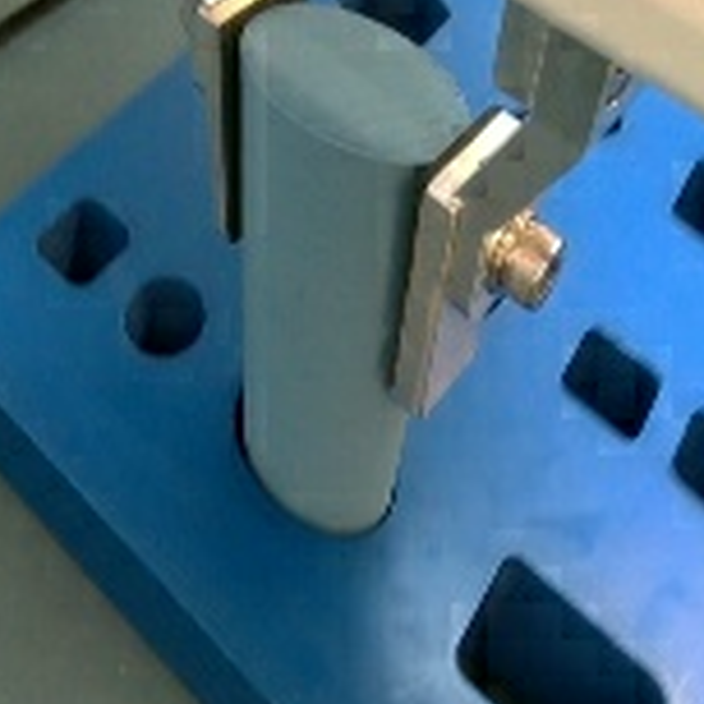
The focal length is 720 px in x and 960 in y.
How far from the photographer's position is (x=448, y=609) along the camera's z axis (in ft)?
0.543

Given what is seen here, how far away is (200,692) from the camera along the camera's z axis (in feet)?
0.616

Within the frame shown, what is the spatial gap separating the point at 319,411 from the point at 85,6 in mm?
259

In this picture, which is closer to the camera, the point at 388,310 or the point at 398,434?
the point at 388,310

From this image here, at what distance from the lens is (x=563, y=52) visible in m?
0.102

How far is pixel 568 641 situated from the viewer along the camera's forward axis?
0.177 m

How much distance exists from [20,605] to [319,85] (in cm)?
14.8

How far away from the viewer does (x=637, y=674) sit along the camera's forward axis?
0.167 m

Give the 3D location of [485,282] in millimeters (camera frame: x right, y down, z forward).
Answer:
(22, -8, 122)

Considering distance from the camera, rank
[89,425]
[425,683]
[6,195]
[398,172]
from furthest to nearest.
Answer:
1. [6,195]
2. [89,425]
3. [425,683]
4. [398,172]

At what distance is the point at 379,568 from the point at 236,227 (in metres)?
0.068

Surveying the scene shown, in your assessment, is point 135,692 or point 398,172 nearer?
point 398,172

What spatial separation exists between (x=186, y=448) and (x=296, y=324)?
0.177 ft

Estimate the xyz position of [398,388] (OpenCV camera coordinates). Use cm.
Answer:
(0.9, 0.6, 14.0)

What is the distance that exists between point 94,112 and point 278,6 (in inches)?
7.68

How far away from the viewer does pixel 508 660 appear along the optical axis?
198 mm

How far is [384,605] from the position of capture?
164 mm

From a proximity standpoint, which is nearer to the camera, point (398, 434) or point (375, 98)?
point (375, 98)

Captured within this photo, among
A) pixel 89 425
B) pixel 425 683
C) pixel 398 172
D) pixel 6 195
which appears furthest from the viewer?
pixel 6 195

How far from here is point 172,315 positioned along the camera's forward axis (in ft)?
0.692

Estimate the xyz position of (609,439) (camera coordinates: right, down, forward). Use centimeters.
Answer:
(6.7, 1.8, 19.4)

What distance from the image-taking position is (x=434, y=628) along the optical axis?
0.163 m

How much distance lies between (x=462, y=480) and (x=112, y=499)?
86 millimetres
